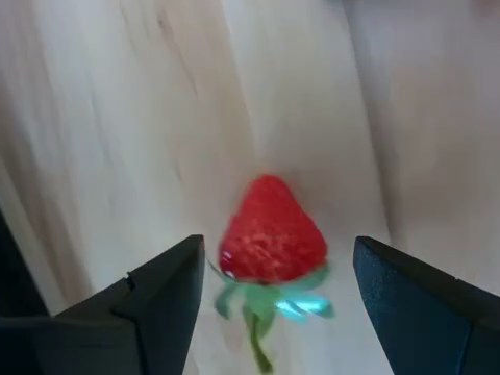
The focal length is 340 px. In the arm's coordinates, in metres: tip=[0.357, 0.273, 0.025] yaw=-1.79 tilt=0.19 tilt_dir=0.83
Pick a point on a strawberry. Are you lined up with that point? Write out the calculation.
Strawberry: pixel (270, 242)
Spot straight below the gripper: (280, 249)
Offset right in the image ≈ -0.003 m
Offset up in the image ≈ 0.008 m
Image right, in the arm's axes = (cos(yaw), sin(yaw)) = (cos(-1.79), sin(-1.79)) = (-0.217, -0.976)
Image up, in the arm's axes = (-sin(yaw), cos(yaw)) = (0.976, -0.217)
Move = offset right · image right + offset up · image up = -0.003 · (-0.217, -0.976) + 0.008 · (0.976, -0.217) = (0.008, 0.001) m
New position = tip + move = (0.357, 0.273) + (0.008, 0.001) = (0.365, 0.274) m
Length of the move = √(0.008² + 0.001²) = 0.008 m
Lined up (within 0.02 m)? 0.008 < 0.02, so yes
